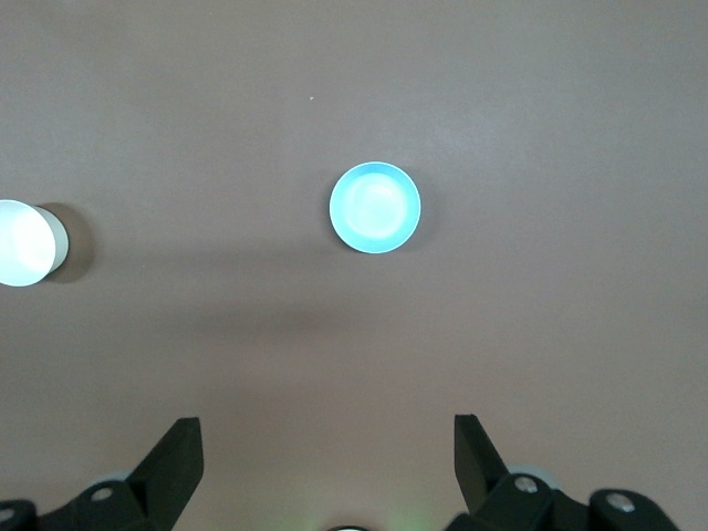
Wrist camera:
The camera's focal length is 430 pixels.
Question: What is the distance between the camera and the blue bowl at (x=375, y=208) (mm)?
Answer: It's 598 millimeters away.

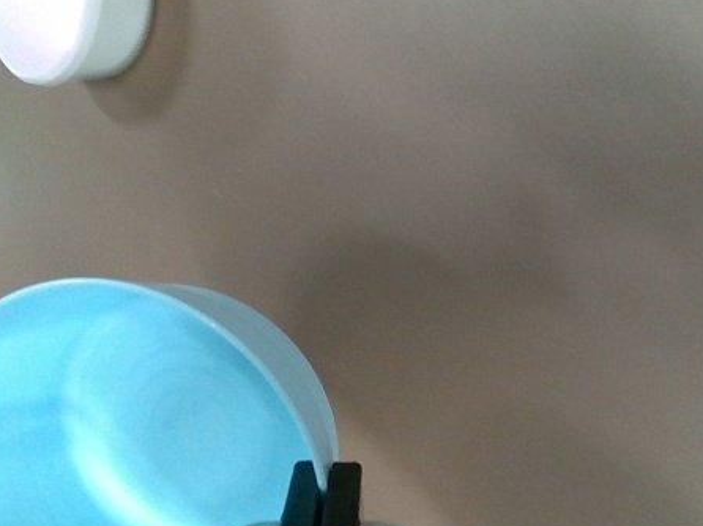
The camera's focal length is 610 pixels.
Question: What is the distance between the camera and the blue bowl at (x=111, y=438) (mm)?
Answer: It's 212 millimeters away.

